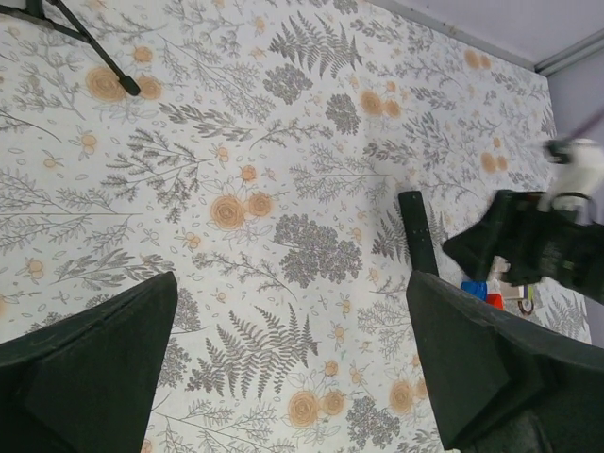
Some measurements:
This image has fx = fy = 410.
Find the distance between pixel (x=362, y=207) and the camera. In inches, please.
approximately 21.8 in
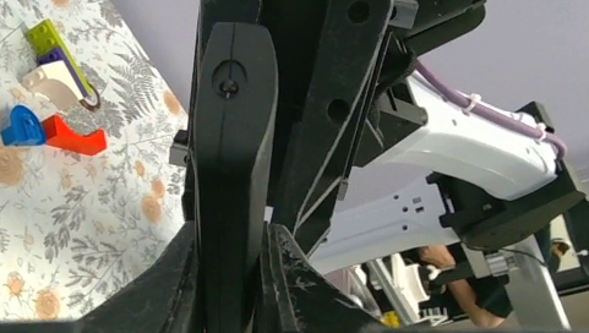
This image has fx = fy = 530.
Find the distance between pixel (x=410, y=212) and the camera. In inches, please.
approximately 21.4 in
